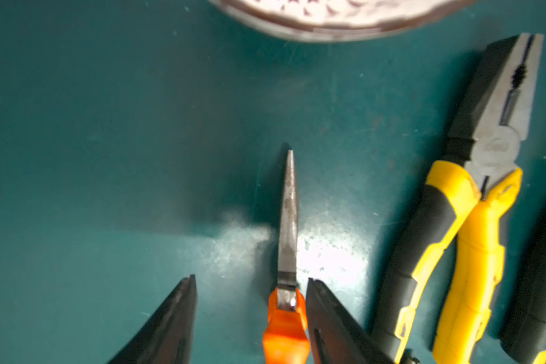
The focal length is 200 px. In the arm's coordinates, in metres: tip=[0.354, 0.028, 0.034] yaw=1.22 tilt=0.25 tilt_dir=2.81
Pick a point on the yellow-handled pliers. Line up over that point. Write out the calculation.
Yellow-handled pliers: pixel (472, 185)
Spot straight below the gripper: (252, 256)
Offset right in the image ≈ 0.100 m
Offset up in the image ≈ 0.045 m
Image right, in the arm's axes = (cos(yaw), sin(yaw)) = (cos(1.22), sin(1.22)) = (0.344, 0.939)
Image up, in the arm's axes = (-sin(yaw), cos(yaw)) = (-0.939, 0.344)
Move = offset right × image right + offset up × image up = 0.100 × (0.344, 0.939) + 0.045 × (-0.939, 0.344) = (-0.008, 0.109) m
New position = tip + move = (0.354, 0.028) + (-0.008, 0.109) = (0.346, 0.137) m
Distance to move = √((-0.008)² + 0.109²) = 0.109 m
Already lined up (within 0.02 m)? 0.109 ≥ 0.02, so no
